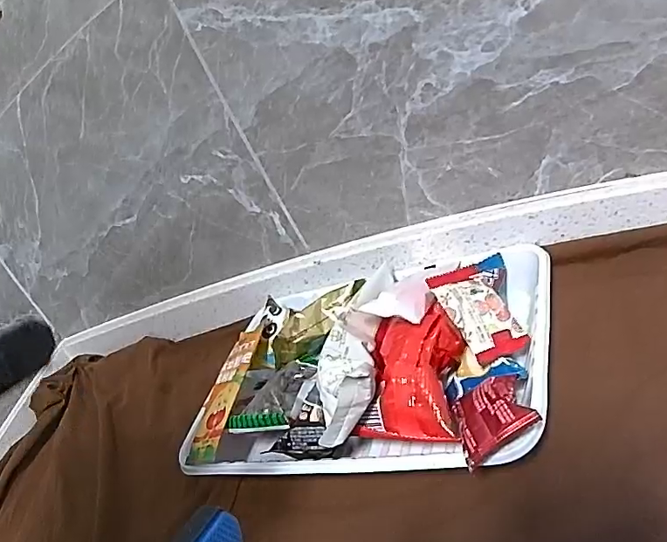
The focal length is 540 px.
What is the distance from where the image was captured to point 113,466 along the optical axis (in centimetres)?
47.2

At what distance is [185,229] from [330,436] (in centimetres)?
29.8

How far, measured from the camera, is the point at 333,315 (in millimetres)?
386

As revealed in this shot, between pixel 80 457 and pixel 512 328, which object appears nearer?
pixel 512 328

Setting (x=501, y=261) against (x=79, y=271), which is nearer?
(x=501, y=261)

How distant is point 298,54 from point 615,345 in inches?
11.92

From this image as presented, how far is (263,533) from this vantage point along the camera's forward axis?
1.053ft

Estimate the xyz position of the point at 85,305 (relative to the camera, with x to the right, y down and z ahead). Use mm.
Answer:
(-329, 32, 650)

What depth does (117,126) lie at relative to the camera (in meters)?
0.47

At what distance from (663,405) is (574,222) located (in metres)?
0.17

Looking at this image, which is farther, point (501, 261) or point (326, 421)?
point (501, 261)

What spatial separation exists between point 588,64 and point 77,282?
0.60 metres

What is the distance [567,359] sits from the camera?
0.31 m

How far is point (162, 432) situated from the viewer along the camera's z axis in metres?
0.48

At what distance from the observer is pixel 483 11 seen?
31.9 cm

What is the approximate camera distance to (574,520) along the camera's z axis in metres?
0.22

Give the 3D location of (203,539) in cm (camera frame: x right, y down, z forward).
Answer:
(-2.7, 4.9, 9.0)
